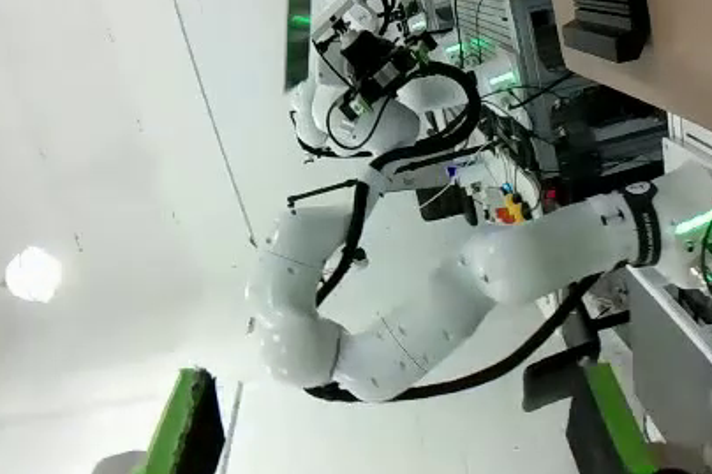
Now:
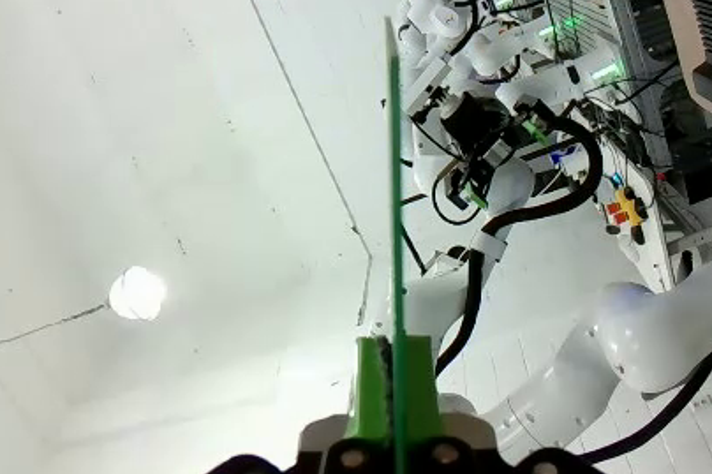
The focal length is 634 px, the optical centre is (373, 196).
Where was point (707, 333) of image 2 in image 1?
[568, 258]
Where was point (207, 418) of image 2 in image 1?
[90, 412]
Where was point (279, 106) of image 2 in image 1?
[190, 110]
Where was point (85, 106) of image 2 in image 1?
[1, 89]
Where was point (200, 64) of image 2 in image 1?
[118, 60]
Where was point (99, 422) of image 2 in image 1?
out of view
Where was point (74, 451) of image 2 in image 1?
out of view
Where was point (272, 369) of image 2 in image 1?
[158, 369]
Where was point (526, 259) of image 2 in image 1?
[417, 282]
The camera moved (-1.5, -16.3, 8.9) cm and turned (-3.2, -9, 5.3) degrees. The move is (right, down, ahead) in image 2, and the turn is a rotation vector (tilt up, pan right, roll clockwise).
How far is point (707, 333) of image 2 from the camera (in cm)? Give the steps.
In image 1: (568, 258)
Lens distortion: too large to triangulate
Depth ≈ 72.0 cm
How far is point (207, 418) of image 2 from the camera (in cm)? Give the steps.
In image 1: (90, 412)
Lens distortion: too large to triangulate
Depth ≈ 453.1 cm
